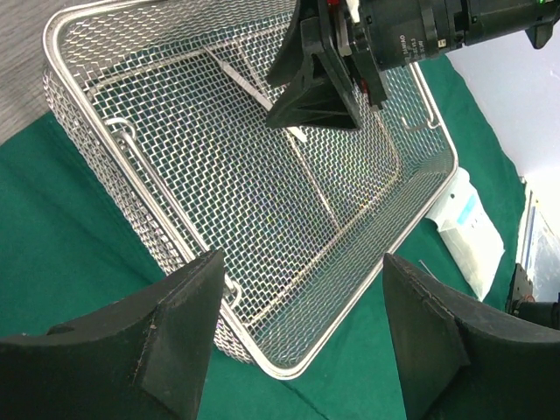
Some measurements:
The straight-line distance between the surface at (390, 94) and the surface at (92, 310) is 0.381 m.
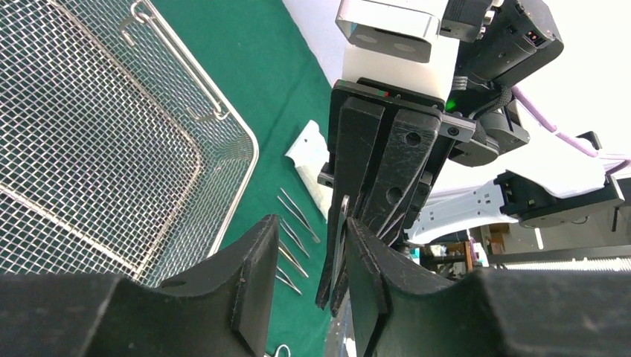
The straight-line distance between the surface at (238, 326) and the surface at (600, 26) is 0.816 m.
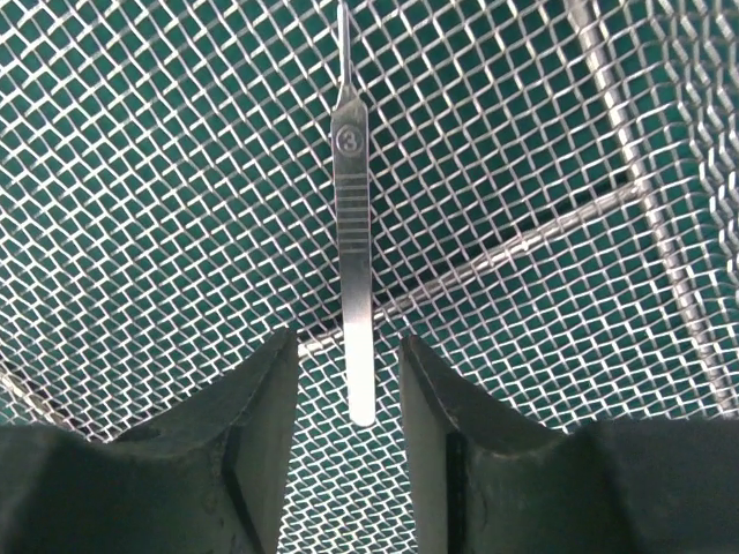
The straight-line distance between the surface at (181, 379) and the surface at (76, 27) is 0.110 m.
